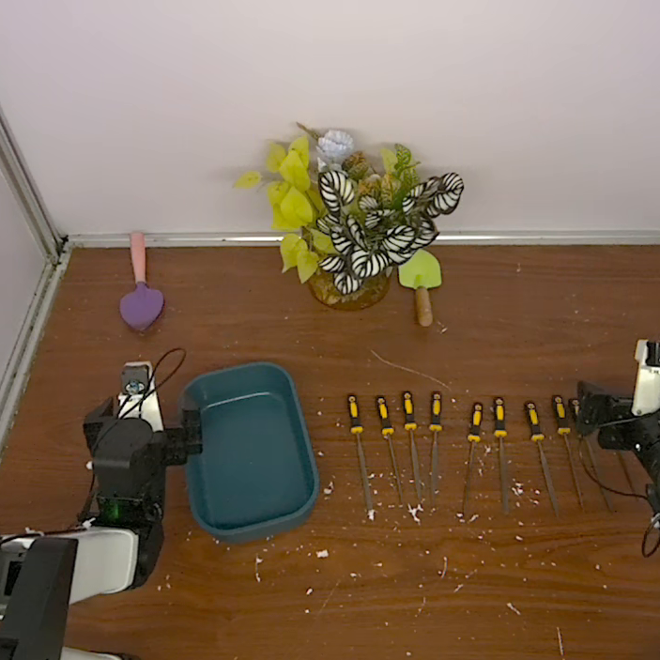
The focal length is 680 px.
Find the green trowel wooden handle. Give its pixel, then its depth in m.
(423, 273), 1.193 m
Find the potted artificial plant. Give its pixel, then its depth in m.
(345, 219), 0.901 m
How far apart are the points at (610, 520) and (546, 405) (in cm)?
18.3
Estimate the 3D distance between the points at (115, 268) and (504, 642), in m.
0.85
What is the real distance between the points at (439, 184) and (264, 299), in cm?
37.1
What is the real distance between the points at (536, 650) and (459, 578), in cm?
11.6
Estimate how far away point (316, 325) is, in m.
1.14
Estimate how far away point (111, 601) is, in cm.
84.8
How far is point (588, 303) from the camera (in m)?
1.15
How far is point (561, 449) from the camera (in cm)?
97.1
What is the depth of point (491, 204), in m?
1.21
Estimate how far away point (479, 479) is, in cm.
94.6
